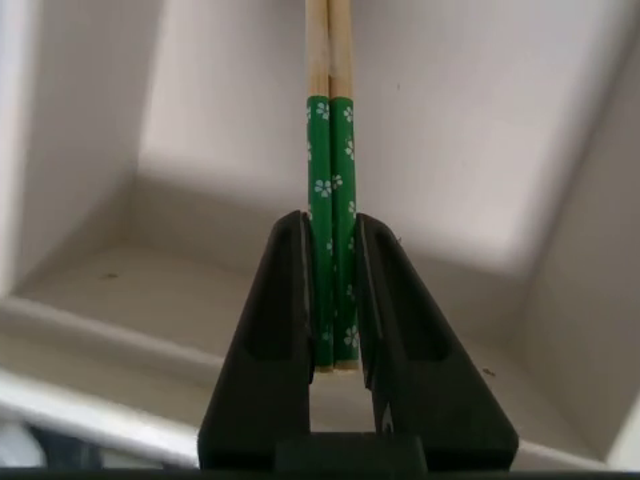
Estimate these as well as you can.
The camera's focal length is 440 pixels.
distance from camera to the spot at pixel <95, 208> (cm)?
29.2cm
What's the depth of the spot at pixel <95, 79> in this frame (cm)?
25.5cm
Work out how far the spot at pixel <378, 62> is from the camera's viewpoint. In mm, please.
293mm
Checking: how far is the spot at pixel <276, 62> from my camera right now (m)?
0.299m
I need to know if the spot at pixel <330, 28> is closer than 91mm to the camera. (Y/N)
N
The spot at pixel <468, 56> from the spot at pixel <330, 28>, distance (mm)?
182mm
